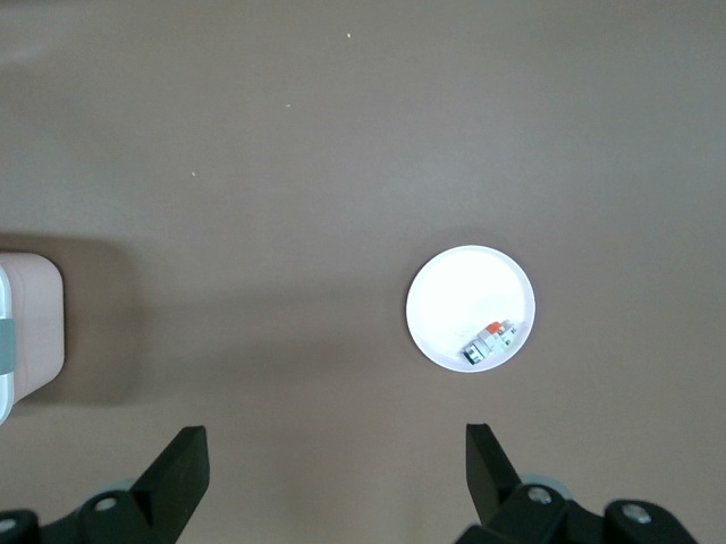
As far as I can tell, the point at 116,357 is 0.659 metres from the camera.
The camera depth at the point at 171,91 is 0.620 metres.
From the lens, the point at 371,83 is about 0.616 metres away.
The z-distance from the camera to the point at 200,235 is 0.640 metres.
In camera coordinates, the point at 81,359 has a depth of 0.660 metres.
The point at 611,130 appears at a camera distance of 0.619 metres.
